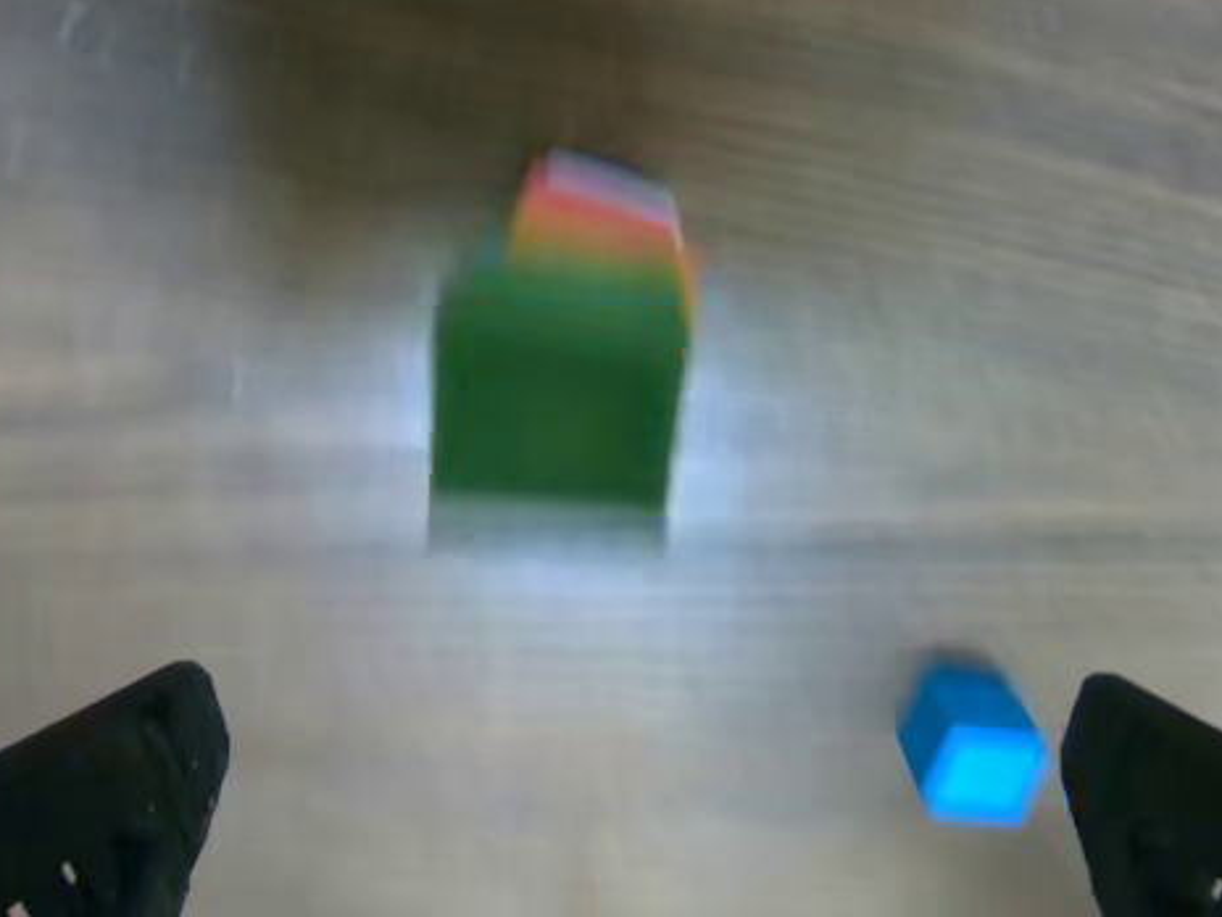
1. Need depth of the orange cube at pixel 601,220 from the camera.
14.3 cm
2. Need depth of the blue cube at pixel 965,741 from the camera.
21.8 cm
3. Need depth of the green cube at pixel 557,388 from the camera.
11.3 cm
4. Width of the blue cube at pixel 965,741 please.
3.7 cm
